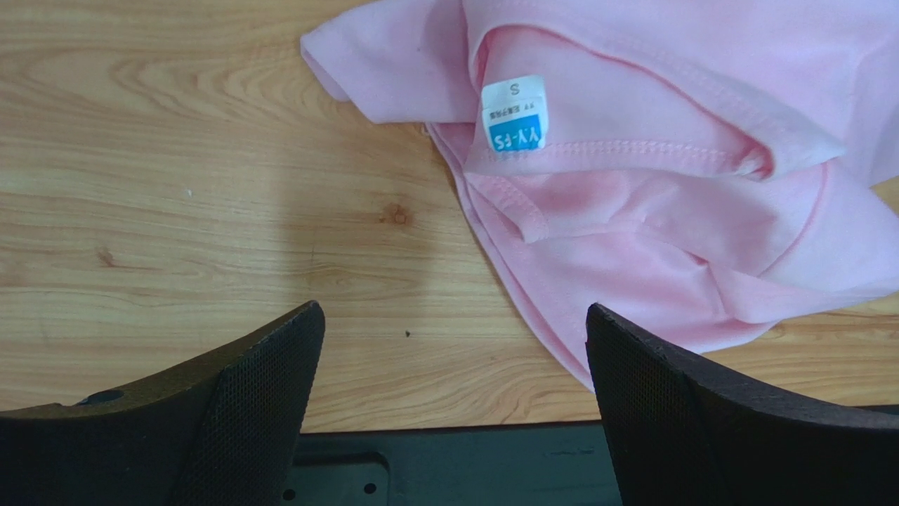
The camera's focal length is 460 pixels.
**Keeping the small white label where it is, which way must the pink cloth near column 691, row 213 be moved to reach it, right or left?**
Left.

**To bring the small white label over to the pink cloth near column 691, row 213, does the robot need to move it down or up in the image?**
Down.

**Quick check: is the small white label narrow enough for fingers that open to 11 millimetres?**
No.

